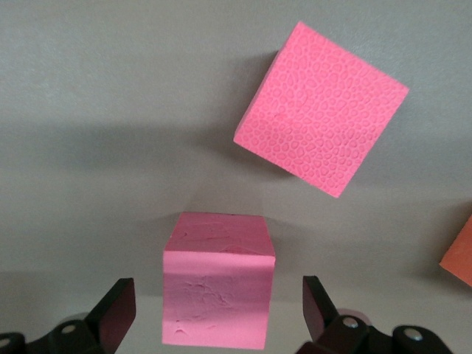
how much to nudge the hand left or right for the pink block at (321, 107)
right 4.9 cm
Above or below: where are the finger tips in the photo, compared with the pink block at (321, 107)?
below
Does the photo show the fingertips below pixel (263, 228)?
yes
